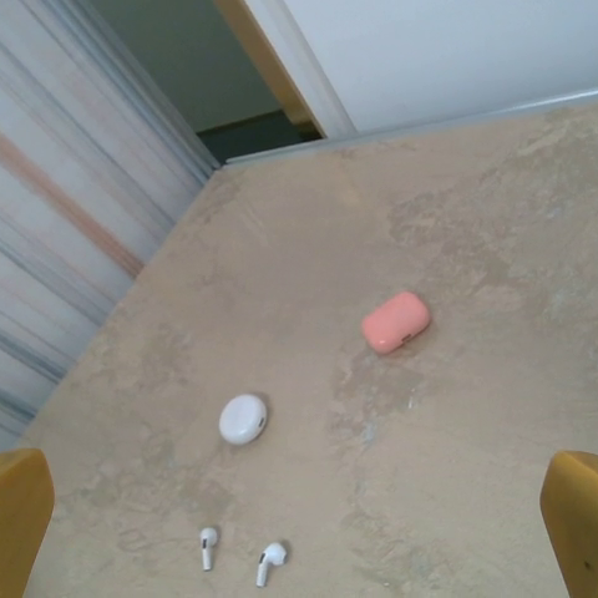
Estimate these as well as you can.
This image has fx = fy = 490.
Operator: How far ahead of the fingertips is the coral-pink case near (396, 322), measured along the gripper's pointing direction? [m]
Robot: 0.310 m
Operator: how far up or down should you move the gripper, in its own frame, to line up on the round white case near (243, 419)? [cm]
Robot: 23.9 cm down
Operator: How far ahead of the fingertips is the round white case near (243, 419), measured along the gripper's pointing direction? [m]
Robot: 0.292 m
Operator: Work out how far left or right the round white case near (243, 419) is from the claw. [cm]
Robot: 5.0 cm left
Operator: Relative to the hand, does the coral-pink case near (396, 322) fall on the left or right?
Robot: right
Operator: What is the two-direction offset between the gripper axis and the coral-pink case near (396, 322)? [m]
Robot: 0.088 m right and 0.143 m down
